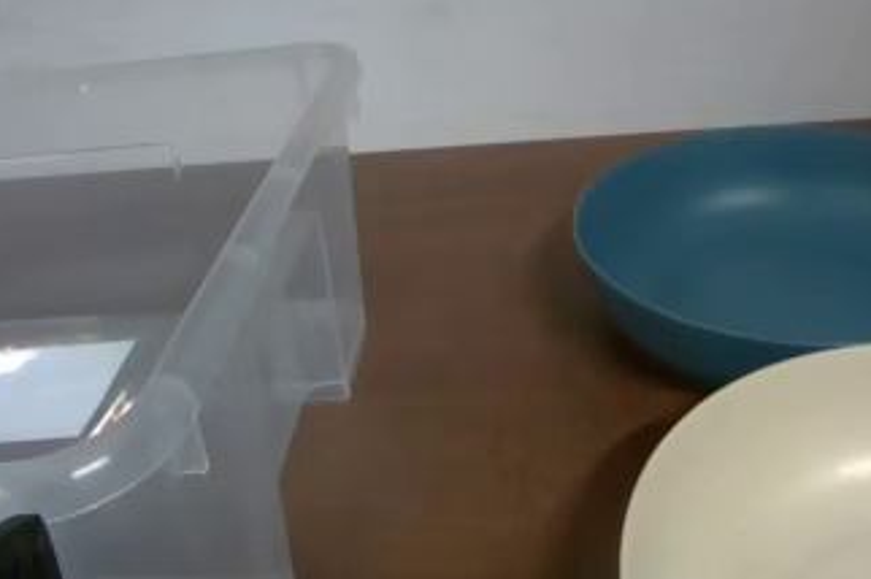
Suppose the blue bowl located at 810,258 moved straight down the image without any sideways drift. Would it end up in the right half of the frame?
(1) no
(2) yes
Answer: 2
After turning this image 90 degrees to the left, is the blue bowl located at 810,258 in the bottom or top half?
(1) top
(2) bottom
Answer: 1
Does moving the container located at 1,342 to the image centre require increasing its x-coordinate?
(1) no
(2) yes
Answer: 2
